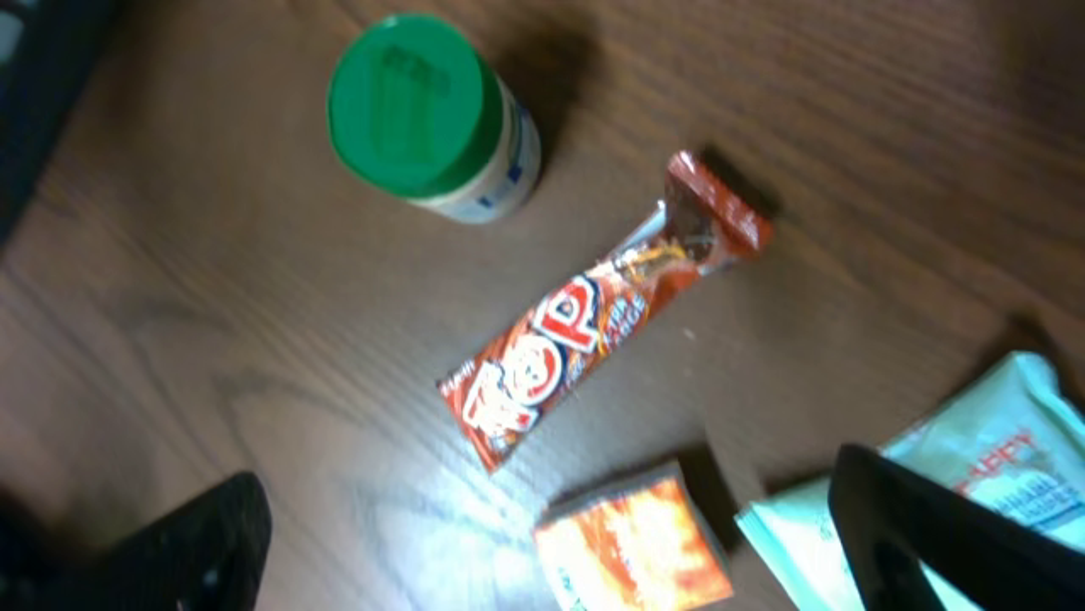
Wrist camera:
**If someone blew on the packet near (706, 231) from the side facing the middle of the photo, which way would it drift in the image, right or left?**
right

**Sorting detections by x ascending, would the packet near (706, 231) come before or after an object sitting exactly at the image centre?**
after

